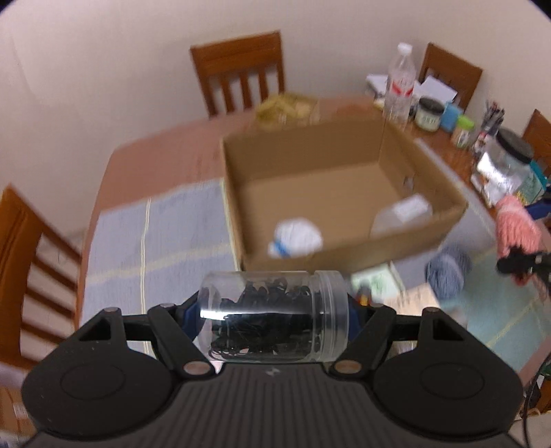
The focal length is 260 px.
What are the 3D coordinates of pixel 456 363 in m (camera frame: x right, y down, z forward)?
(0.052, 0.037, 0.051)

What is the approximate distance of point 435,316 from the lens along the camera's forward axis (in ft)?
0.270

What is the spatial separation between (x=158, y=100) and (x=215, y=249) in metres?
0.915

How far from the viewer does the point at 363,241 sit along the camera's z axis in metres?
0.235

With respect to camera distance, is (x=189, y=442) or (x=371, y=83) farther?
(x=371, y=83)

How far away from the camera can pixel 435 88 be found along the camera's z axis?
3.051ft

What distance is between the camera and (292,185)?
0.420m

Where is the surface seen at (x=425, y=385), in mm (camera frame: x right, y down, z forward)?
(37, 37, 46)

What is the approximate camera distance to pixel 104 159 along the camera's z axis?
1.026 m

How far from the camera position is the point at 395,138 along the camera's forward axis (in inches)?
14.43

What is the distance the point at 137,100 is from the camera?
0.882 metres

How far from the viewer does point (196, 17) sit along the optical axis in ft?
2.278

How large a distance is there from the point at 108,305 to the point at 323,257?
30.3 centimetres

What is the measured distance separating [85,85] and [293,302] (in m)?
1.192

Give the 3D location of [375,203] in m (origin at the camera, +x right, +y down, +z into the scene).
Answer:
(0.167, -0.047, 0.390)

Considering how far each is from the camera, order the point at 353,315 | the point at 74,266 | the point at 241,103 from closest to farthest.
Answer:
the point at 353,315 → the point at 241,103 → the point at 74,266

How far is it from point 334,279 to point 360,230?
253 mm

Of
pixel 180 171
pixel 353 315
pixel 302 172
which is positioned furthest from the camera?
pixel 180 171

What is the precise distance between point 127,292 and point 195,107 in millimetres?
948

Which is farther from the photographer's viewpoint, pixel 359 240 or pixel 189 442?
pixel 359 240

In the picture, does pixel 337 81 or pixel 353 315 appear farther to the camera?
pixel 337 81

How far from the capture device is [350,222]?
36.8 cm

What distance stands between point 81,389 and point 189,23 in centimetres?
110.9
